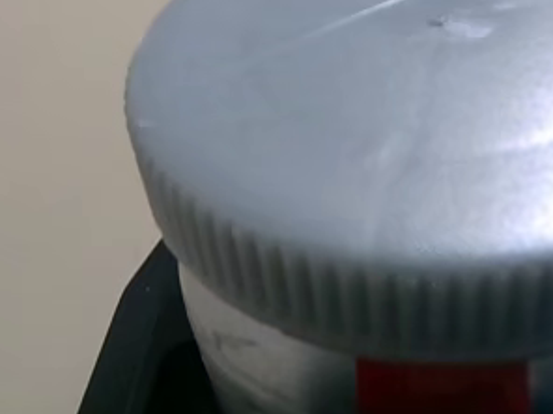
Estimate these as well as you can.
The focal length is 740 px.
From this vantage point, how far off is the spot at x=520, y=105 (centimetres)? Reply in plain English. Close to 6.1 centimeters.
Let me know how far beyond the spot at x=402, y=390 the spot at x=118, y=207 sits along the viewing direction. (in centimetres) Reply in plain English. 25.0 centimeters more distance.
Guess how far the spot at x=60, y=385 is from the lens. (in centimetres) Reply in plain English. About 25.5 centimeters from the camera.
